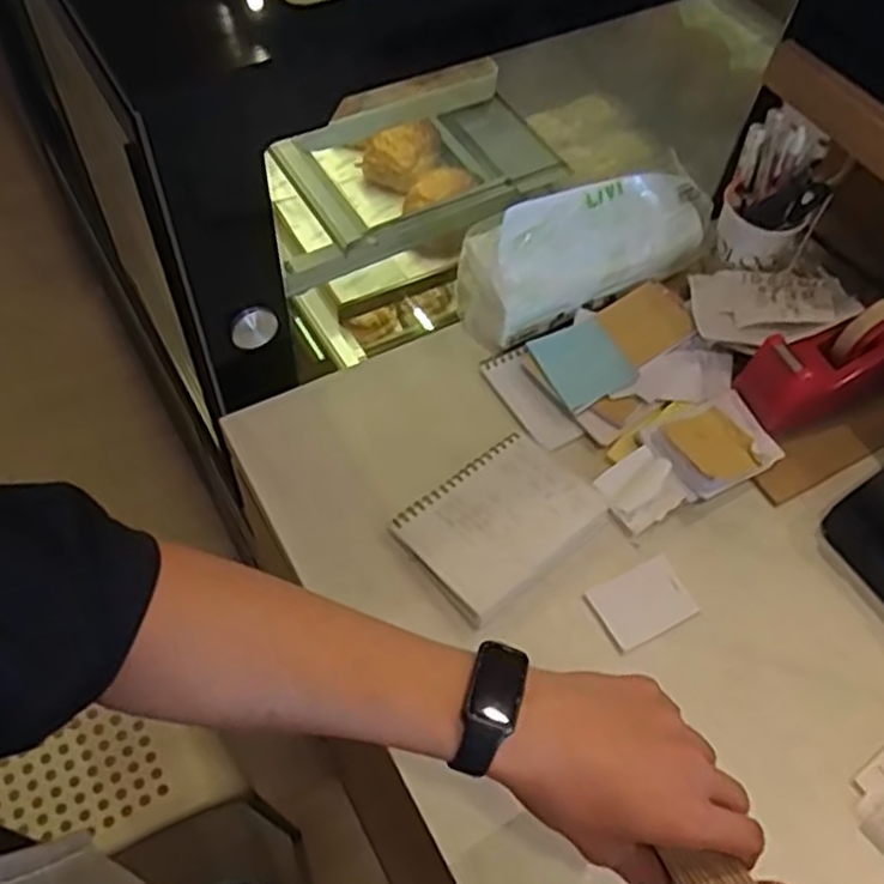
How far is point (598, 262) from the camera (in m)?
0.718
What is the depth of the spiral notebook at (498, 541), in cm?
64.5
